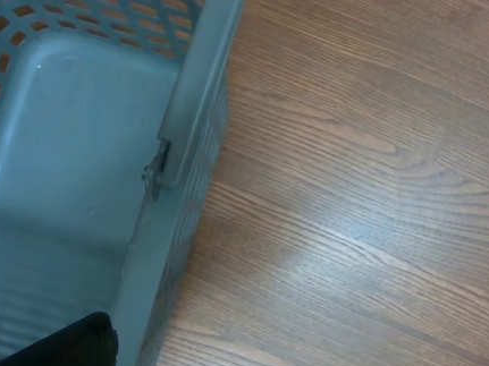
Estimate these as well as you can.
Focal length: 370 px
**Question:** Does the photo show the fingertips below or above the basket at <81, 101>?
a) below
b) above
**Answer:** a

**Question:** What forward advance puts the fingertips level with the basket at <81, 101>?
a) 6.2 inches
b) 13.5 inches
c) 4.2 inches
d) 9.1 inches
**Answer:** b

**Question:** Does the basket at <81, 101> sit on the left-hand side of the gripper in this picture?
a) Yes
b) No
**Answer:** a

